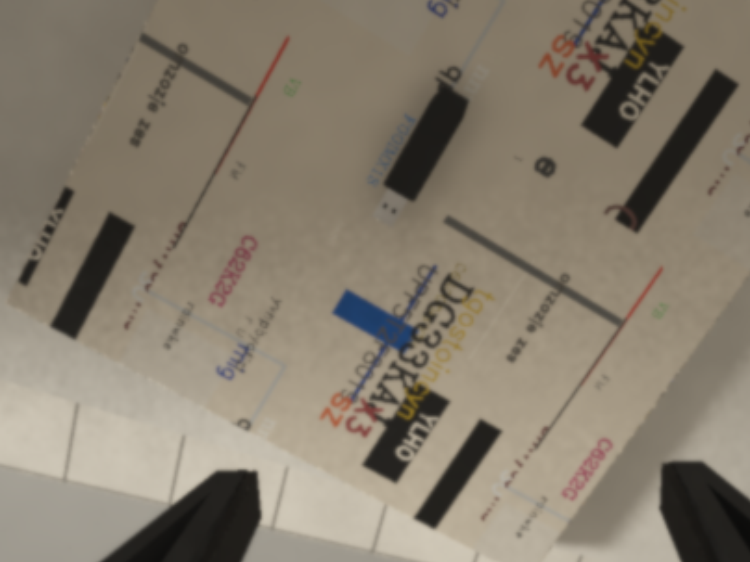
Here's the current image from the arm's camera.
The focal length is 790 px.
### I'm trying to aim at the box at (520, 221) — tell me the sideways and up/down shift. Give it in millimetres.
right 19, up 6

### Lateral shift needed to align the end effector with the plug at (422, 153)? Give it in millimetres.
left 15

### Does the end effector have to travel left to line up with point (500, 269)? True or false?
False.

